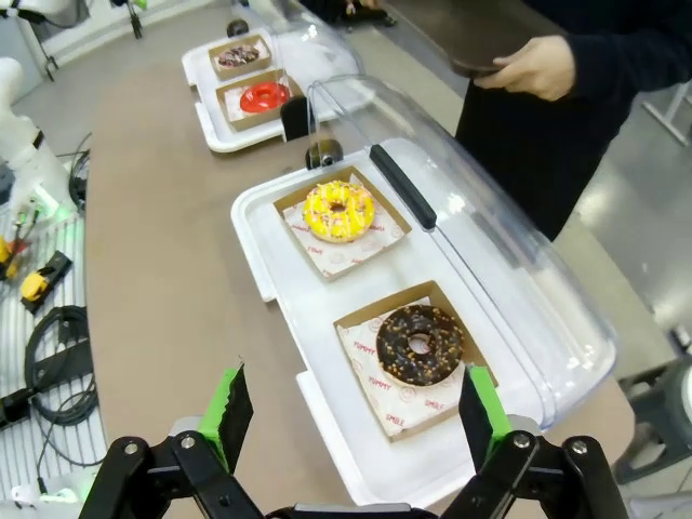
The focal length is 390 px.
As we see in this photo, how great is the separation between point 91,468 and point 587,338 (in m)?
0.693

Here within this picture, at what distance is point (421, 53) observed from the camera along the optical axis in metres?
2.452

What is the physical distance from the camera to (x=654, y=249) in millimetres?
1573

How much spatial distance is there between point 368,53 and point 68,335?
2.551 m

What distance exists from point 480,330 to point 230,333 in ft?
0.972

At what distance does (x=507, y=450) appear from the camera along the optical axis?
85 millimetres

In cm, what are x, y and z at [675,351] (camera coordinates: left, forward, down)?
(-147.0, 127.5, 37.8)

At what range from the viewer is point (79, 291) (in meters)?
0.667

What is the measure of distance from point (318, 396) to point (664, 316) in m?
1.799

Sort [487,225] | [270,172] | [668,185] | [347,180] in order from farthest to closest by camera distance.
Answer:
[668,185] → [270,172] → [347,180] → [487,225]

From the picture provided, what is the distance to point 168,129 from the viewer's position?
68.2cm

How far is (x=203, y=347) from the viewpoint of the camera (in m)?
0.444

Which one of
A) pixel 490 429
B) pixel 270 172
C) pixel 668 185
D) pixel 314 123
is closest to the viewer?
pixel 490 429

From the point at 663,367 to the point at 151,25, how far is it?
4.584 meters

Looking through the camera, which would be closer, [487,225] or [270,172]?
[487,225]

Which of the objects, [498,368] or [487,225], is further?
[498,368]

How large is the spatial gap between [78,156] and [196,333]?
784 mm

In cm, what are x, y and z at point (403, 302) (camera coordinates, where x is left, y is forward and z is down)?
(-6.5, 44.3, 4.0)

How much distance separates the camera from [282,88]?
0.670m

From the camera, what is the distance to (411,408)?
1.286 ft

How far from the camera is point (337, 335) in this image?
43.5 cm

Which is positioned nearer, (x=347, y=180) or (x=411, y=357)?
(x=411, y=357)

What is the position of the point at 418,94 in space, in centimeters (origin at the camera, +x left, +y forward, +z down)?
(-43.3, 216.1, -103.3)
